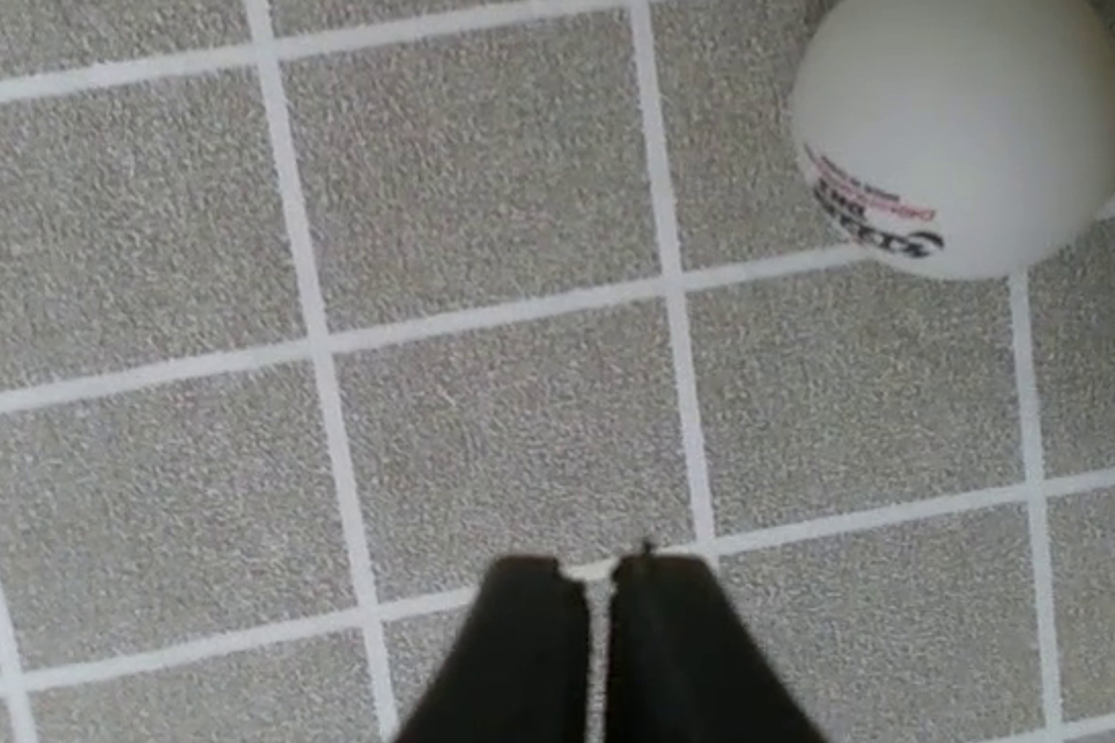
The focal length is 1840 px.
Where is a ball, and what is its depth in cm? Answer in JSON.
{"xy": [966, 94], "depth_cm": 20.6}
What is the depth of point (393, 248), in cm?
23.6
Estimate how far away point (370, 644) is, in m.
0.250
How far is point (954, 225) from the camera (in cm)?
21.0
